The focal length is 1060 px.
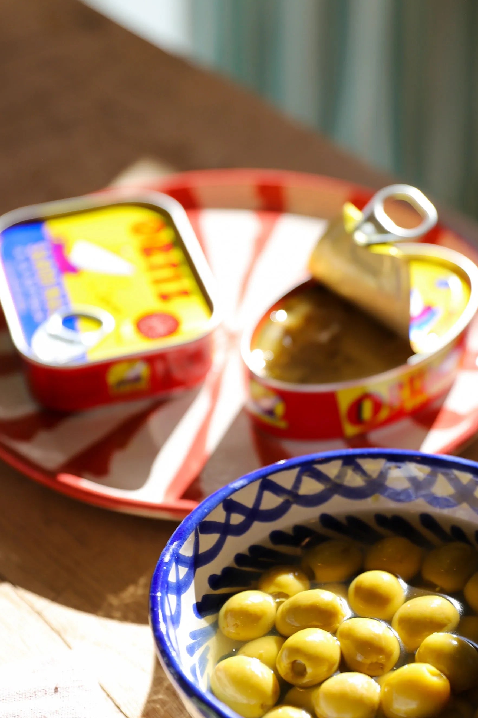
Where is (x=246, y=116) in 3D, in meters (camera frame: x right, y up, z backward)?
(0.01, 0.23, -1.01)

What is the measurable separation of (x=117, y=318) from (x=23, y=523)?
148mm

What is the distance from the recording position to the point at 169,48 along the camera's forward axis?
45.3 inches

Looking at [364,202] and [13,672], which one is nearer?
[13,672]

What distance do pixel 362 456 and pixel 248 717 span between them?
0.14 m

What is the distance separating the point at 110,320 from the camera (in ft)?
2.30

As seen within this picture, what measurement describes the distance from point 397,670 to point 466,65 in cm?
146

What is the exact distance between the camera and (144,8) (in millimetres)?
2108

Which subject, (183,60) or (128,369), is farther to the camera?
(183,60)

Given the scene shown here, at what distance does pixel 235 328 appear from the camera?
777mm

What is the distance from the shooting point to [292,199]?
887mm

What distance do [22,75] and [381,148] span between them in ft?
3.02

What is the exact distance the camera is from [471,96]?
175 centimetres

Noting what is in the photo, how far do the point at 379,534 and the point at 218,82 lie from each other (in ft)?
2.12

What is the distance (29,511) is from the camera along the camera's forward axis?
0.65 metres

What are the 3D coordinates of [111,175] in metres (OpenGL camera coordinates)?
(-0.11, 0.16, -0.94)

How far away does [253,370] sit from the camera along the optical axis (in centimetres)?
65

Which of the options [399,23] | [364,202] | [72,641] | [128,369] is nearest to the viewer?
[72,641]

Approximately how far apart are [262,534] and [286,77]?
4.91ft

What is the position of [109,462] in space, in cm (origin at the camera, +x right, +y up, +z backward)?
(-8, -7, -67)

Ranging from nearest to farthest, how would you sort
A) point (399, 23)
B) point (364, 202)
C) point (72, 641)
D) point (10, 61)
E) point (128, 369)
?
point (72, 641) < point (128, 369) < point (364, 202) < point (10, 61) < point (399, 23)

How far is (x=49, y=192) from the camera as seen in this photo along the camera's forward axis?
0.92 meters

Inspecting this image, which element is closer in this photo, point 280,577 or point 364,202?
point 280,577
